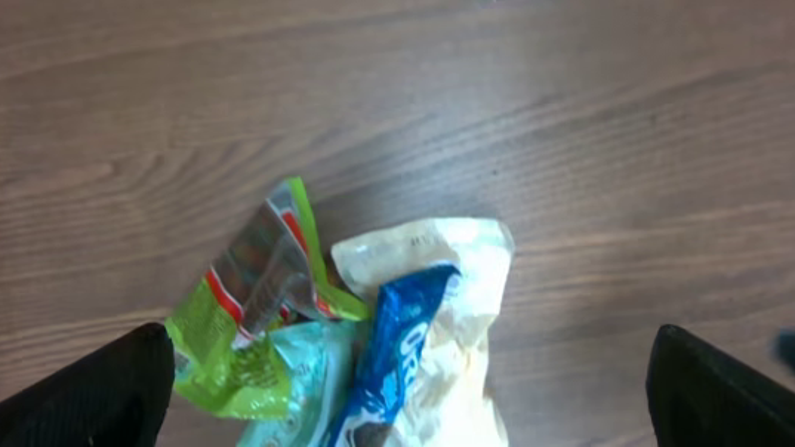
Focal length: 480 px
Prompt: Along the approach vector, what's the offset from the TCP to the blue packet near x=412, y=293, in centimeters? Roughly is fine. Spell it out.
Response: Fifteen centimetres

